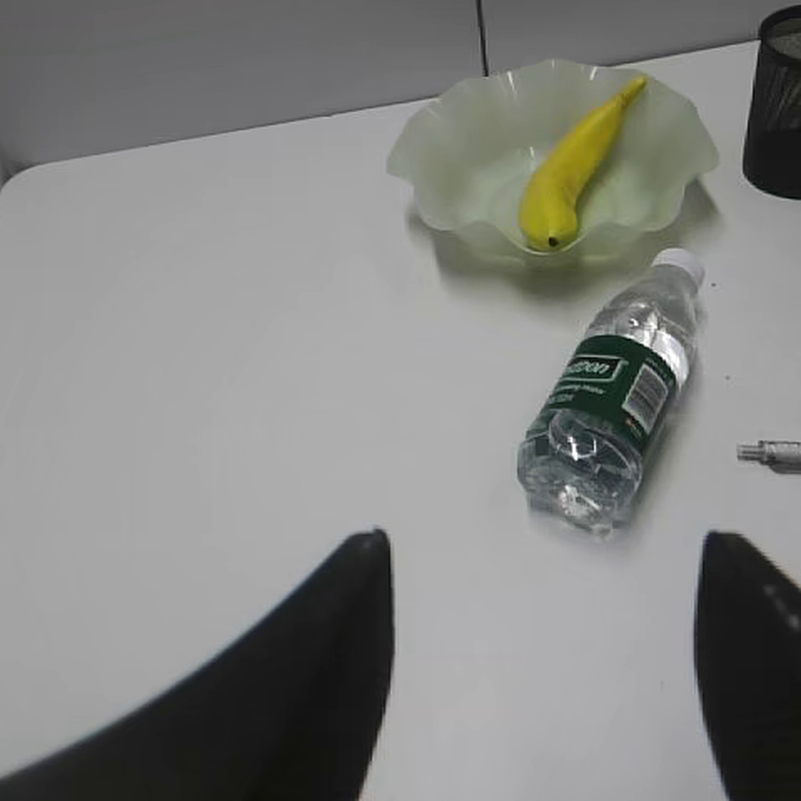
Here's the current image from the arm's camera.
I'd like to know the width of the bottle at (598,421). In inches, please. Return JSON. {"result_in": 2.1}
